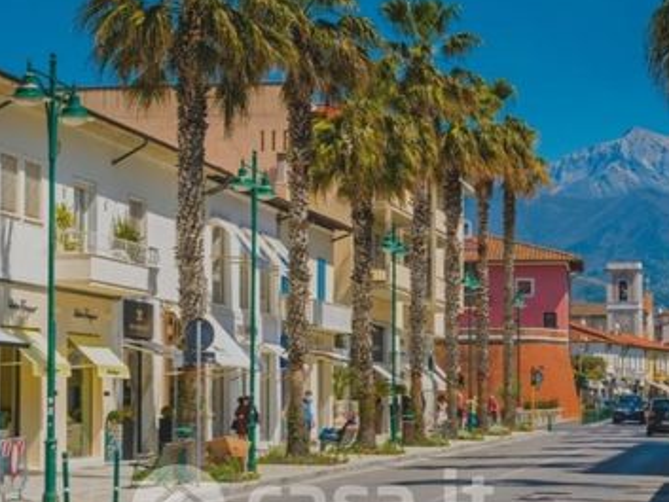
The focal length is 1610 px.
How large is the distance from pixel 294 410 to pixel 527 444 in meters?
21.9

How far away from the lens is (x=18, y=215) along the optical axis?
1421 inches

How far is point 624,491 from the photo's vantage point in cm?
3050

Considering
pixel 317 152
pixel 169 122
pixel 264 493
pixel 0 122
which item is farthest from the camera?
pixel 169 122

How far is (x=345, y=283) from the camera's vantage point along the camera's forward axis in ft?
220

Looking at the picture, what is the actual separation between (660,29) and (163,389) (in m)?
18.1

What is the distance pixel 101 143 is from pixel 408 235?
123 ft

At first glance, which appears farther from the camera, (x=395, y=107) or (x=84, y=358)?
(x=395, y=107)

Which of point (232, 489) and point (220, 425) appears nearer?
point (232, 489)

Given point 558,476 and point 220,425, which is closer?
point 558,476

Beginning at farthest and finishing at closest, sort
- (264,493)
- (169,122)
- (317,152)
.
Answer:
(169,122) > (317,152) > (264,493)

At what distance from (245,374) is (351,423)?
5.03 meters

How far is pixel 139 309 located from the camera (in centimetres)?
4213

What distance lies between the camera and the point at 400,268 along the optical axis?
230 feet

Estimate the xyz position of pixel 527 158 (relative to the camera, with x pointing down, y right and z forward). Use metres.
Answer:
(-3.80, 7.91, 65.95)

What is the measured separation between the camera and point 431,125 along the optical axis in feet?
167

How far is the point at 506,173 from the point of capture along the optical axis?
63736 mm

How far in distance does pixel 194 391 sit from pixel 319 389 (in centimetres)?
3321

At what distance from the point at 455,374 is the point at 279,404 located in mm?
7631

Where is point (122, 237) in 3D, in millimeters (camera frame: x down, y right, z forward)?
(-334, -5353, 40481)

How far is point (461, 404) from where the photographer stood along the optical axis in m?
76.9

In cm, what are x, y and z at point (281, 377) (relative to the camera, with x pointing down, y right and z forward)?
(449, -188, 5677)

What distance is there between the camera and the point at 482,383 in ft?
222
